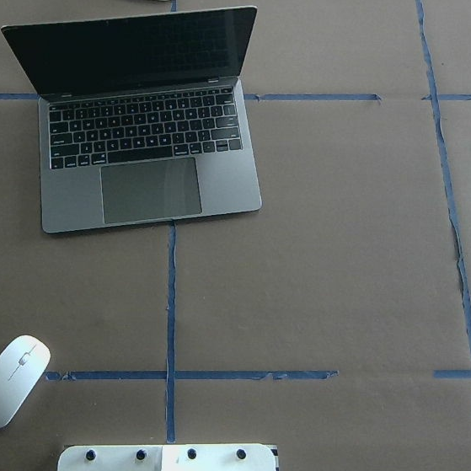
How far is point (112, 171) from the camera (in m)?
0.846
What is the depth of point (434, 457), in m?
0.726
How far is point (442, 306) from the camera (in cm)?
78.9
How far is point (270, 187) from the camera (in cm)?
85.2
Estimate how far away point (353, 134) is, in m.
0.883
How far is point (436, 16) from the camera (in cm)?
94.7
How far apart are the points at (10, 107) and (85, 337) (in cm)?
36.1
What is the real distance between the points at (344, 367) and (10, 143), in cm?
55.8
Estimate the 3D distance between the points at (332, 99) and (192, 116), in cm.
21.6
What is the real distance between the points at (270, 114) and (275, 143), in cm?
5.0
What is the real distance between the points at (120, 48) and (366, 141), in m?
0.395
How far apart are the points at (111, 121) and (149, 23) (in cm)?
17.1
